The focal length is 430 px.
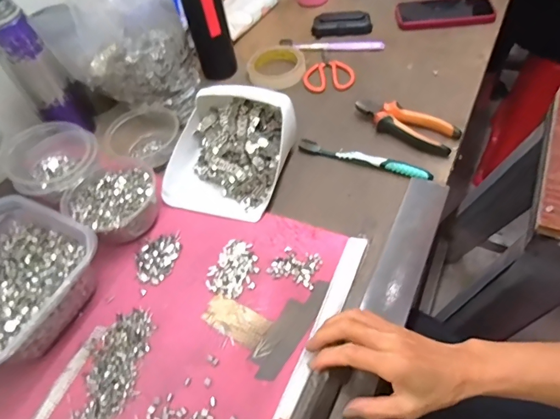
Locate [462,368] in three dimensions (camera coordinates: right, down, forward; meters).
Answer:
(0.165, 0.144, 0.387)

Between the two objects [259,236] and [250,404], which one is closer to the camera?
[250,404]

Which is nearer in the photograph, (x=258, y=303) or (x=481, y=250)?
(x=258, y=303)

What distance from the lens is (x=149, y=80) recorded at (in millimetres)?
621

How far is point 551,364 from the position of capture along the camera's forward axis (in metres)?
0.374

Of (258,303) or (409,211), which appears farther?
(409,211)

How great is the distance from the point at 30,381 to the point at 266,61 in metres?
0.584

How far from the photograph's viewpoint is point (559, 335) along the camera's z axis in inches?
46.24

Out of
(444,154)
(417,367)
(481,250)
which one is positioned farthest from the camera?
(481,250)

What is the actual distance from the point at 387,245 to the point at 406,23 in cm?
48.4

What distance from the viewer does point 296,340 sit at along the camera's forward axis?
44.6 centimetres

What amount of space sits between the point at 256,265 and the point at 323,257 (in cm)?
7.9

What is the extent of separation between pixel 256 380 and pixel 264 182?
0.242 meters

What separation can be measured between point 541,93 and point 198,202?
1067 mm

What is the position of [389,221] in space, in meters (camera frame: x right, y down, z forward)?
(0.134, 0.015, 0.525)

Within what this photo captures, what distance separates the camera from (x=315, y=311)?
46.2 centimetres

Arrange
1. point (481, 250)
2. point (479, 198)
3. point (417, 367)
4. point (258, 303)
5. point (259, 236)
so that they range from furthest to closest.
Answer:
1. point (481, 250)
2. point (479, 198)
3. point (259, 236)
4. point (258, 303)
5. point (417, 367)

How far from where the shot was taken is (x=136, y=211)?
1.663 ft

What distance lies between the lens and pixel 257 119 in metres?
0.579

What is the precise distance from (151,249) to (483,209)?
0.785 metres

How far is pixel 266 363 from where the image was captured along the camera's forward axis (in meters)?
0.436

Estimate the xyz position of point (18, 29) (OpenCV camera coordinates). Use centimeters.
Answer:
(-33.7, -23.2, 55.2)

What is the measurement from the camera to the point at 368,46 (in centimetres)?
74.5
